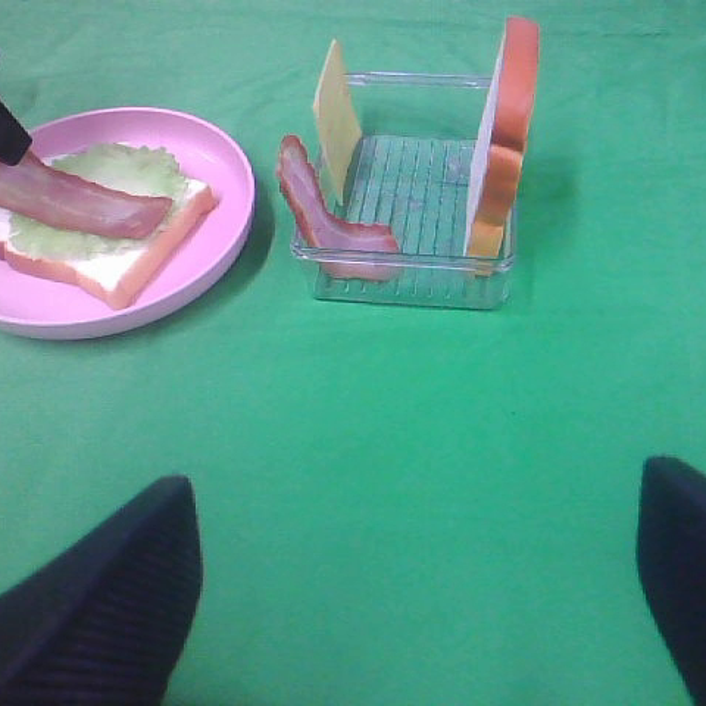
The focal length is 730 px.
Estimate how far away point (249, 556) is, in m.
0.361
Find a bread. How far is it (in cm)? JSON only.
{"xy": [115, 275], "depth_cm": 44.9}
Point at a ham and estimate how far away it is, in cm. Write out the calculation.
Position in the image: (33, 190)
Endpoints: (56, 227), (73, 176)
Apparent size = √((73 − 56)² + (227 − 176)²) = 54 px
Actual size ≈ 3.6 cm
Distance = focal length × actual size ÷ apparent size = 730 × 3.6 ÷ 54 = 48.7 cm
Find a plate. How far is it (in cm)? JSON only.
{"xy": [22, 305], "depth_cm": 45.5}
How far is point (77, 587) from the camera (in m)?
0.083
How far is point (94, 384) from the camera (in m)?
0.426
